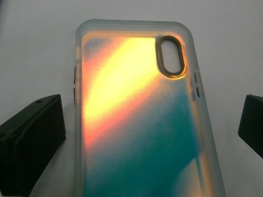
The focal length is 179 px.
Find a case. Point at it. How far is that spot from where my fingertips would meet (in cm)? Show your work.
Where the fingertips would meet: at (148, 101), depth ≈ 11.2 cm
Case: at (139, 123), depth ≈ 10.5 cm
Ahead = object depth - fingertip depth = 10.5 - 11.2 = -0.7 cm
Right of the fingertips ≈ -0.6 cm
Down from the fingertips ≈ 1.3 cm
Straight-line distance = √(ahead² + right² + down²) = √((-0.7)² + (-0.6)² + 1.3²) = 1.6 cm
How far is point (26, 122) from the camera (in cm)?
6.0
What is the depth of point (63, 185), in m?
0.09
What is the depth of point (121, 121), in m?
0.10
